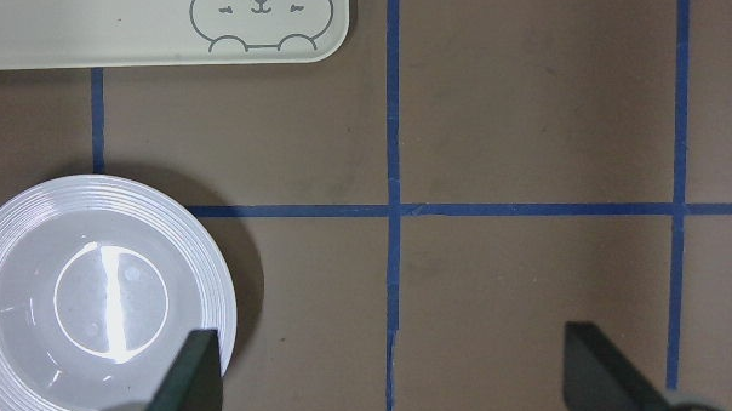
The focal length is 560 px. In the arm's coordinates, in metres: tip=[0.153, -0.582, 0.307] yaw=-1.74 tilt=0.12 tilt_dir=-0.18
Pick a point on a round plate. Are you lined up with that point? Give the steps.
Round plate: pixel (90, 277)
Spot straight below the gripper: (362, 208)
Offset right in the image ~ -0.228 m
Offset up in the image ~ -0.051 m
Image right, in the arm's axes = (cos(yaw), sin(yaw)) = (cos(-1.74), sin(-1.74)) = (-0.168, -0.986)
Image up, in the arm's axes = (-sin(yaw), cos(yaw)) = (0.986, -0.168)
Move = offset right * image right + offset up * image up = -0.228 * (-0.168, -0.986) + (-0.051) * (0.986, -0.168) = (-0.012, 0.233) m
New position = tip + move = (0.153, -0.582) + (-0.012, 0.233) = (0.141, -0.349) m
Distance to move = sqrt((-0.012)**2 + 0.233**2) = 0.233 m
Lined up (within 0.02 m)? 0.233 >= 0.02, so no
